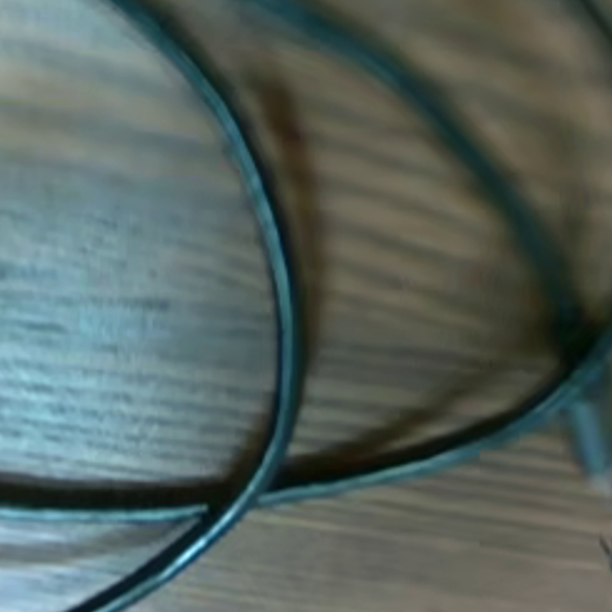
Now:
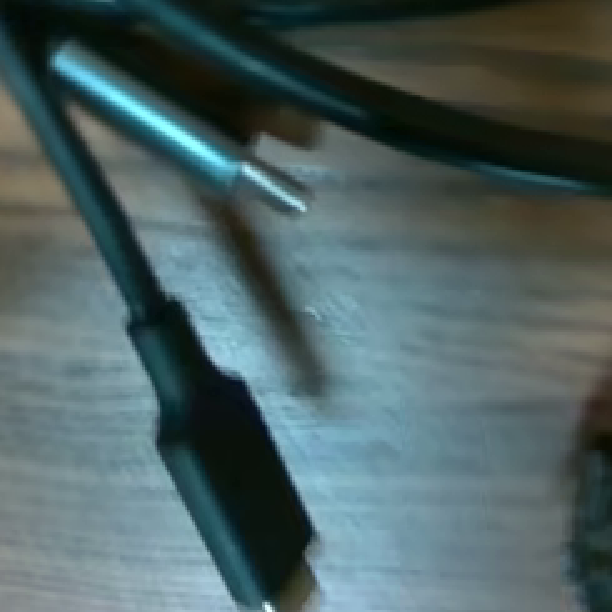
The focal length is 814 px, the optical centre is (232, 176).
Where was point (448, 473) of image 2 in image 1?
[105, 357]
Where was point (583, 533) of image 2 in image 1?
on the gripper
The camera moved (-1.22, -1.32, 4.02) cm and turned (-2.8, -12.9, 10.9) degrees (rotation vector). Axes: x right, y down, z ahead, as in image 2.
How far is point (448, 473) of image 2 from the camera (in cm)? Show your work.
Same point in image 1: (105, 357)
Lens distortion: small
Corrected for the turn = (105, 357) rotated by (2.8, 12.9, -10.9) degrees = (321, 318)
Parallax in y = 318 - 473 = -155 px
Pixels from centre = 318 - 176 = 142 px
Depth = (focal length · move down - pixels from centre · move ahead) / parallax = (814 · (-1.32) - 142 · 4.02) / (-155) = (-1074.48 - 570.84) / (-155) = -1645.32 / (-155) = 10.6 cm
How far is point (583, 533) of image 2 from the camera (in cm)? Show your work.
Same point in image 1: it moves with the camera, so can't triangulate
Depth ≈ 9.6 cm
